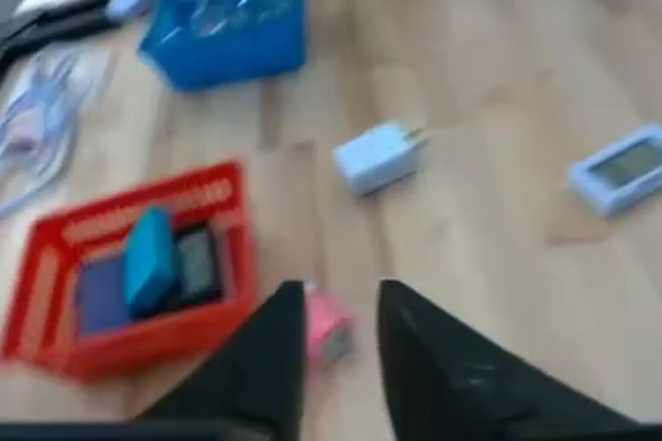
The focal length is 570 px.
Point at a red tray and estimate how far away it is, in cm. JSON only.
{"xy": [76, 236], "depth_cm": 39.2}
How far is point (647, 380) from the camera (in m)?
0.27
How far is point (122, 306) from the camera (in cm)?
35.2
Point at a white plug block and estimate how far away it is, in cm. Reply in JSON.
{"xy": [378, 157], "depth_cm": 38.6}
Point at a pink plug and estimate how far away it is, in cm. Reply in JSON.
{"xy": [331, 322], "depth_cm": 31.0}
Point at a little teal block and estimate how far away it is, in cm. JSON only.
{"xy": [151, 259], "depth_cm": 34.4}
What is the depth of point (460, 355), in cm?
7.5
